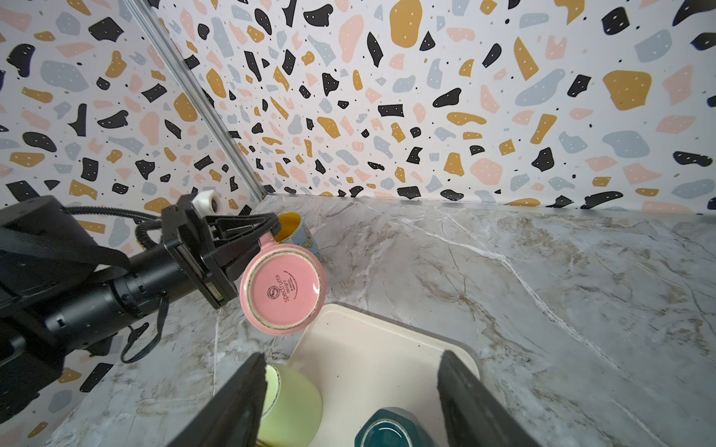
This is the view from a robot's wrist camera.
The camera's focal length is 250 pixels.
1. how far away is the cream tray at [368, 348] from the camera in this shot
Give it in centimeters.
39.1 cm
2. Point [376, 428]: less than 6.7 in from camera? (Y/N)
N
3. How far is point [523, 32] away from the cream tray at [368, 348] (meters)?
0.487 m
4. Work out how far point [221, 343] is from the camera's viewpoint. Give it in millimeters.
487 mm
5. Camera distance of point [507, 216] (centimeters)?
48.7 cm
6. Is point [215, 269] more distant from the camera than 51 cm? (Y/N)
N
